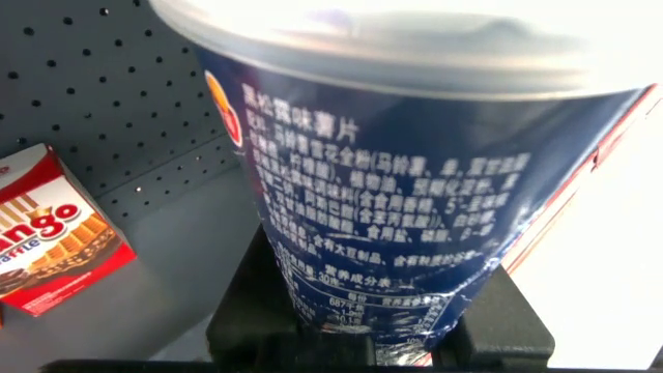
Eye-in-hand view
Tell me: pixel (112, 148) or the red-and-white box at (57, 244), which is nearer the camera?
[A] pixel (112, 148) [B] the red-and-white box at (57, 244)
[B] the red-and-white box at (57, 244)
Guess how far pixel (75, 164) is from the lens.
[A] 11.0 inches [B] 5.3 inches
[A] 11.0 inches
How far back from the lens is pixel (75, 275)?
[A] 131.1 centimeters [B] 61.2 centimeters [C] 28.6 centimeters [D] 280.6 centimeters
[C] 28.6 centimeters
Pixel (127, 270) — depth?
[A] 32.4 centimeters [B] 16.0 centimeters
[A] 32.4 centimeters
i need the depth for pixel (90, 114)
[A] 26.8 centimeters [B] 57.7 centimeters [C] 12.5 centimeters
[A] 26.8 centimeters
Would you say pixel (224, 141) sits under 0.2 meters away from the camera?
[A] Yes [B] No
[B] No
